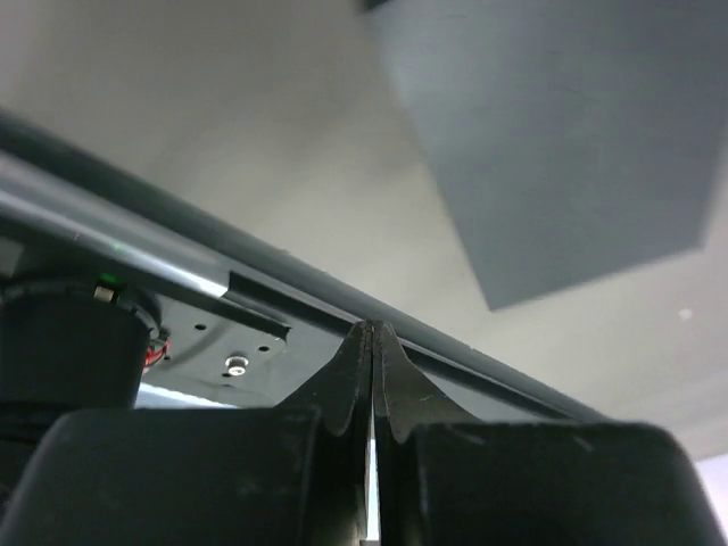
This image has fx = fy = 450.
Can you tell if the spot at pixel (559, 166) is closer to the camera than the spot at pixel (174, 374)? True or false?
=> true
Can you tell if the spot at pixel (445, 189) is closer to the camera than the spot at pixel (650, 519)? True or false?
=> false
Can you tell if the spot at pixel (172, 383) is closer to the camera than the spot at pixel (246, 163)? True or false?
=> false
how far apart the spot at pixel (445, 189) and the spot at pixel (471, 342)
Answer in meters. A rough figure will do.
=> 0.17
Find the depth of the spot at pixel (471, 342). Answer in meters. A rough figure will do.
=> 0.30
